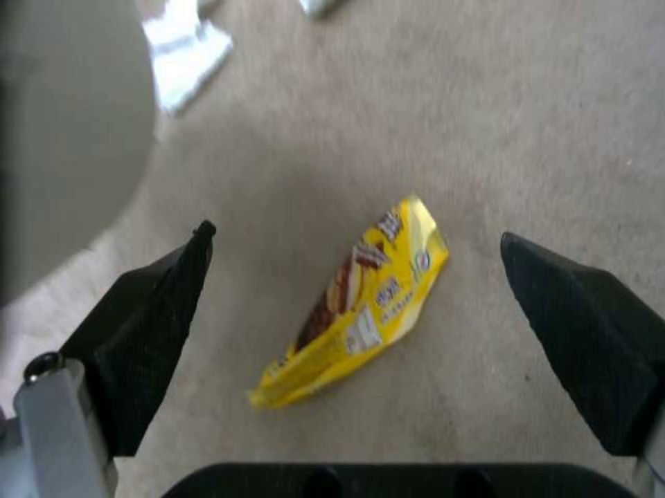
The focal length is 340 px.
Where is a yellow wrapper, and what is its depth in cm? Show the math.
Pixel: (360, 305)
Opposite edges: (324, 293), (393, 343)
Span in pixels = √((393 - 324)² + (343 - 293)²) = 85 px
Physical span ≈ 6.6 cm
Distance from the camera = focal length · physical span / span in pixels = 340 · 6.6 / 85 = 26.4 cm
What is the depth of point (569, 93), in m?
0.306
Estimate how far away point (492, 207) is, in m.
0.288
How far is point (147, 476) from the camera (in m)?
0.278
